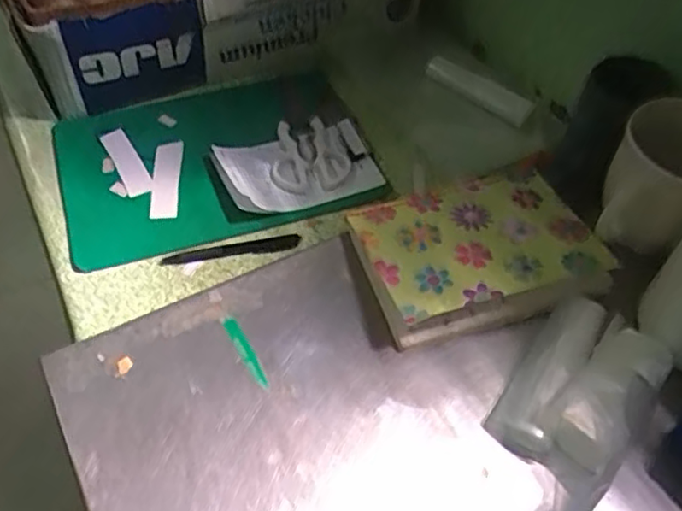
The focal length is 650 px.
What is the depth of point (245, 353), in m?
0.53
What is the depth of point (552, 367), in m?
0.49
